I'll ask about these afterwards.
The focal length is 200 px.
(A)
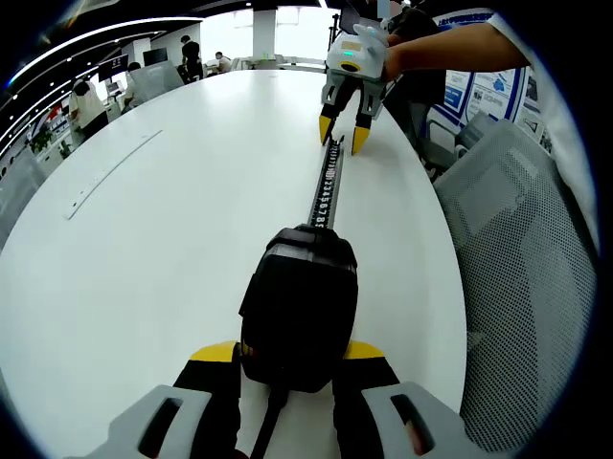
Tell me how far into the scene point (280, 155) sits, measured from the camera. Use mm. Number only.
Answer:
278
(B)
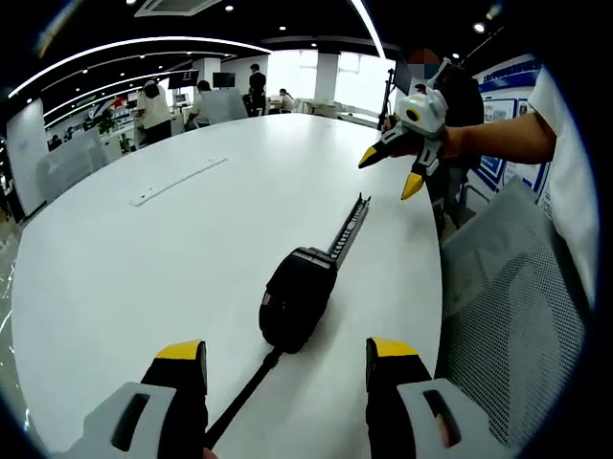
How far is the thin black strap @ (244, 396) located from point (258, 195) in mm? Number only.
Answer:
338
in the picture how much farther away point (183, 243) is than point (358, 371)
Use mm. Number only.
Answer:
109
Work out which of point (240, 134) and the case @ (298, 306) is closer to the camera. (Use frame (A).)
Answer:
case @ (298, 306)
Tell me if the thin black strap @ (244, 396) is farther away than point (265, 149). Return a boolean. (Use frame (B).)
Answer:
False
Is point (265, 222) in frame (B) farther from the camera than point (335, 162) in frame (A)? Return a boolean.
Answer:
True
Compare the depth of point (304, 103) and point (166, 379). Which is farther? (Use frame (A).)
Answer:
point (304, 103)
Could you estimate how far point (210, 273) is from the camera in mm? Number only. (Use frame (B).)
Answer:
238
